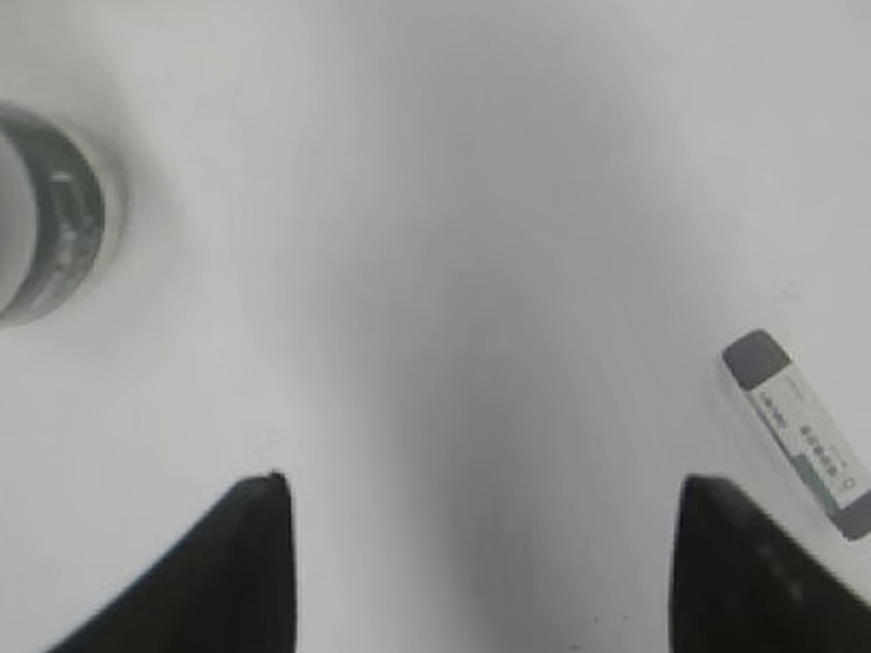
[request] Before the grasp: does the grey-and-white eraser near [805, 431] fit within a 3 cm grip aperture? Reply YES or NO.
[reply] YES
[request] Guess how far the grey-and-white eraser near [805, 431] is from the lens. In centimeters, please. Round it. Number only.
[reply] 31
[request] Actual length of the grey-and-white eraser near [805, 431], please. In centimeters, please. Round it. Number only.
[reply] 7
